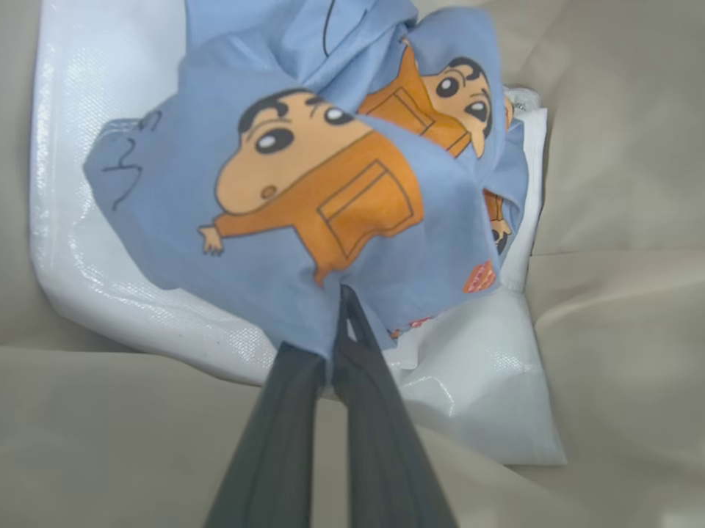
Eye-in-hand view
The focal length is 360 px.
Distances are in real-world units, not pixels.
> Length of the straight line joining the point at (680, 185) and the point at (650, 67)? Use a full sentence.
The straight-line distance between the point at (680, 185) and the point at (650, 67) is 4.7 cm.
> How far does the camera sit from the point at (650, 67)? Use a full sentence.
The point at (650, 67) lies at roughly 13.2 cm from the camera.
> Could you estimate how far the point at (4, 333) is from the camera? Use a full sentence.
The distance from the camera to the point at (4, 333) comes out to 13.9 cm.
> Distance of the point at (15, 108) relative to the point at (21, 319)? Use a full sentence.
distance from the point at (21, 319) to the point at (15, 108) is roughly 8.7 cm
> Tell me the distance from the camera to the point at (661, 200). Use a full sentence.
The point at (661, 200) is at a depth of 13.6 cm.
